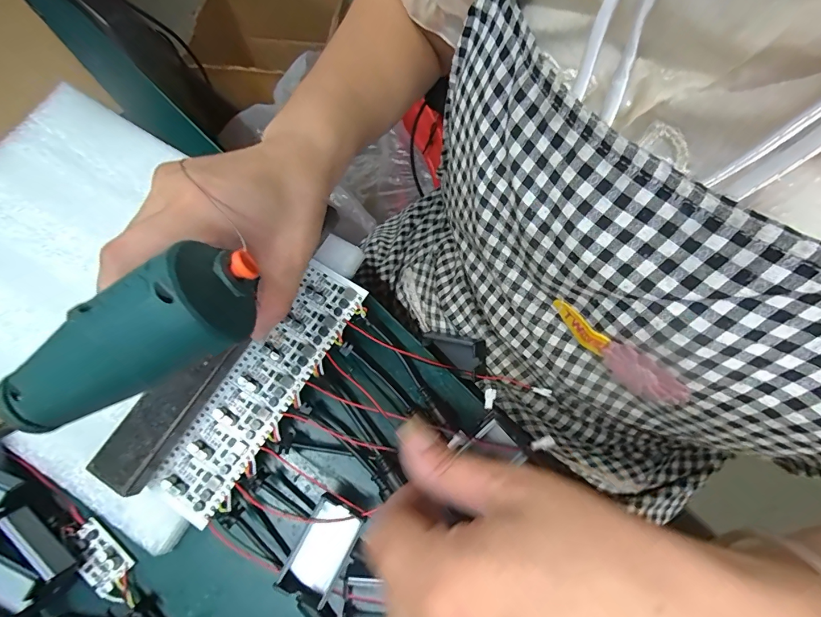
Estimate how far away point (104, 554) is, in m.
0.231
